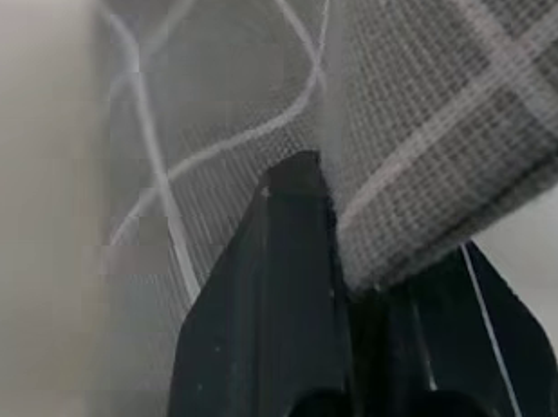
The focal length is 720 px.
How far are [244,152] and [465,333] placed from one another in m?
0.053

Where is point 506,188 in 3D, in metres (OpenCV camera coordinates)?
(0.019, -0.002, 0.059)

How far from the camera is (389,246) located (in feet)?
0.209

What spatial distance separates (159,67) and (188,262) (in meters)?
0.045

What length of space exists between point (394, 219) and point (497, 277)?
0.035 ft

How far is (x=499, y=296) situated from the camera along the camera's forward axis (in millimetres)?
63

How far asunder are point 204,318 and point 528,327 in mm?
28

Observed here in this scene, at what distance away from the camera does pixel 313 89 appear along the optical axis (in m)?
0.096

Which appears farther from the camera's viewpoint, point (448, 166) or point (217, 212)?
point (217, 212)

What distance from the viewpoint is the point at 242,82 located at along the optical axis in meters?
0.112

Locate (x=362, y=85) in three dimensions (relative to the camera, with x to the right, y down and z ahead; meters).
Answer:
(0.008, -0.012, 0.068)

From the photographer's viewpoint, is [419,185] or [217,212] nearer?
[419,185]

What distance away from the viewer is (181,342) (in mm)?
63

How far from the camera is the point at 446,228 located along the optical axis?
62 mm

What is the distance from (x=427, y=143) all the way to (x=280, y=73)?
47 mm

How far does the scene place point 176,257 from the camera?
0.373ft

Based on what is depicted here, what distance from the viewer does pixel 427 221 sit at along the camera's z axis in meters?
0.062

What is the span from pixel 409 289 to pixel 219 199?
50 mm

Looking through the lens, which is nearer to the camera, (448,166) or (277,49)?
(448,166)

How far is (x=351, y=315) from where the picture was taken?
66 mm

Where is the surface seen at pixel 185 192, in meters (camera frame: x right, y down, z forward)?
(-0.015, -0.003, 0.117)
